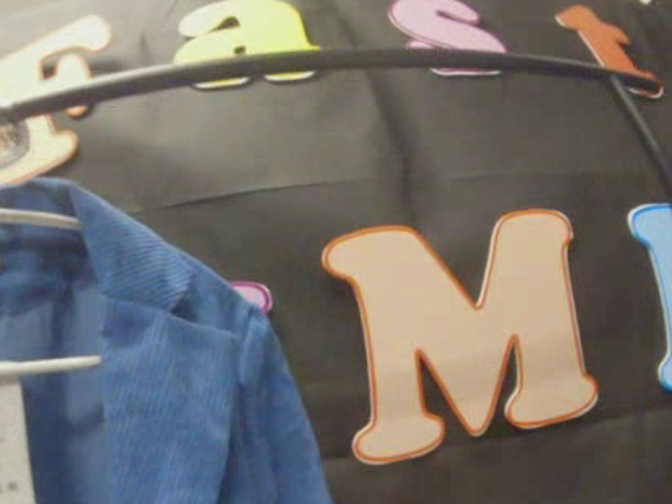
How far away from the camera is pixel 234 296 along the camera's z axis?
336mm

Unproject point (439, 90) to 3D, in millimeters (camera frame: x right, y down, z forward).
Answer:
(182, -291, 793)

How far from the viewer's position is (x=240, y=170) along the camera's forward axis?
68.7 centimetres

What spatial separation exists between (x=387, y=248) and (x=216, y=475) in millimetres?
421

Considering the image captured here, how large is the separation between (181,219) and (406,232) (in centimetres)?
28.3

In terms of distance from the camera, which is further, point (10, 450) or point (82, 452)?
point (82, 452)

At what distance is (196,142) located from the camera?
27.76 inches

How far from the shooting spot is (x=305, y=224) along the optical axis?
0.66 m

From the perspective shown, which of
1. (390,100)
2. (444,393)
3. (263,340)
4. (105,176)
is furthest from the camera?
(390,100)

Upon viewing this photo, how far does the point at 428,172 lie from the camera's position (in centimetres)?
70.8

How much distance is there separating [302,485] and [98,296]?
0.19m

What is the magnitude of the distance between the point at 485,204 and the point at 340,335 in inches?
11.31

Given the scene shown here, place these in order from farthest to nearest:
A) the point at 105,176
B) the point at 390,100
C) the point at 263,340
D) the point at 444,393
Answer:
the point at 390,100, the point at 105,176, the point at 444,393, the point at 263,340

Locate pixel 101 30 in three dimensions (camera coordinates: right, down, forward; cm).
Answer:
(-34.8, -45.8, 77.3)

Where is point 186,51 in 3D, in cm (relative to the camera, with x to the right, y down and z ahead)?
(-20.9, -38.5, 79.0)

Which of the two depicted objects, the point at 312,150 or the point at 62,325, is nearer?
the point at 62,325

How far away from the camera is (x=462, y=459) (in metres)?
0.58

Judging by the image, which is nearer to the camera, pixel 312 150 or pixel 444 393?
pixel 444 393

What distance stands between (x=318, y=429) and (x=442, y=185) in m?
0.39

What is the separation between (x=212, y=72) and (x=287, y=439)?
26.7 cm

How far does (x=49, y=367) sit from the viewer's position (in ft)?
0.78

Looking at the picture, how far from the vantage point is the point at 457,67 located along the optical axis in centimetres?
34.8

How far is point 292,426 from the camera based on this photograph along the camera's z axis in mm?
328
